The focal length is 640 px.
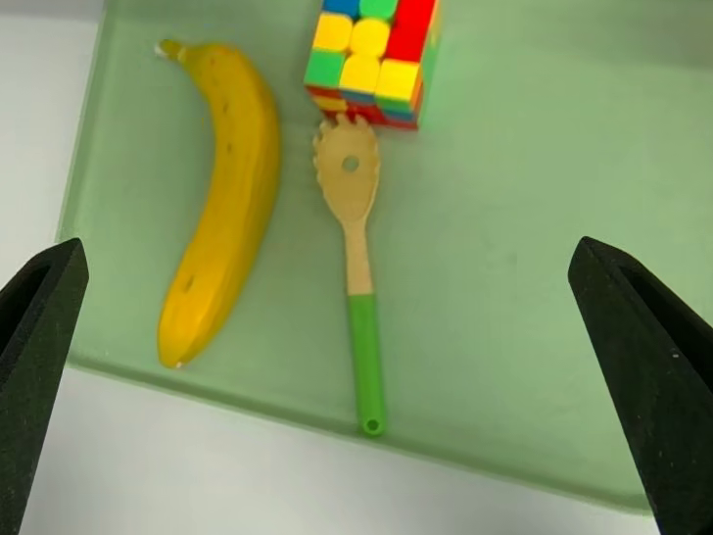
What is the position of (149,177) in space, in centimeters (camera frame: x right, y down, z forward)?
(-13.1, -5.7, 38.9)

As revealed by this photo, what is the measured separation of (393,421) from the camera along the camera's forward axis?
35.5 centimetres

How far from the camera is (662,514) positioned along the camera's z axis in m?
0.094

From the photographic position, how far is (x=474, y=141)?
0.363 m

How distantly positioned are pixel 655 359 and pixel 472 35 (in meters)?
0.308

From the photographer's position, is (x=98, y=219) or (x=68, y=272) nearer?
(x=68, y=272)

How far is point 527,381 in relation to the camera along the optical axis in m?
0.348

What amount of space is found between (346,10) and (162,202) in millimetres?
159

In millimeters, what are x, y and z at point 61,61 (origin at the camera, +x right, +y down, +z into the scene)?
(-199, -139, 408)

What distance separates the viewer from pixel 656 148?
350 millimetres

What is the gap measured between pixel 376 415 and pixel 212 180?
0.158 metres

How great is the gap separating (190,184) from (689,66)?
278mm

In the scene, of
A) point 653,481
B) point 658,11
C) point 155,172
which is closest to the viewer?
point 653,481

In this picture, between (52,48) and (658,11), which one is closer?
(658,11)

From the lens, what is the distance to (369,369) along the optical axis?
0.348 m

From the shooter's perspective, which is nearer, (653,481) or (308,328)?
(653,481)

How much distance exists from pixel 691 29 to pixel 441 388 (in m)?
0.225

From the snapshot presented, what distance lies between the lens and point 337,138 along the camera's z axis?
1.193ft

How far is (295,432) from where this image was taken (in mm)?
364

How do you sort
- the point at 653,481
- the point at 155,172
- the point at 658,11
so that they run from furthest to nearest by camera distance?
the point at 155,172 → the point at 658,11 → the point at 653,481

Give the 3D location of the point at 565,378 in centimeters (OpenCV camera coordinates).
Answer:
(10.7, 5.8, 34.5)

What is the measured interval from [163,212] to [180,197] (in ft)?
0.048

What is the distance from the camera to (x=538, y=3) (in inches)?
14.36
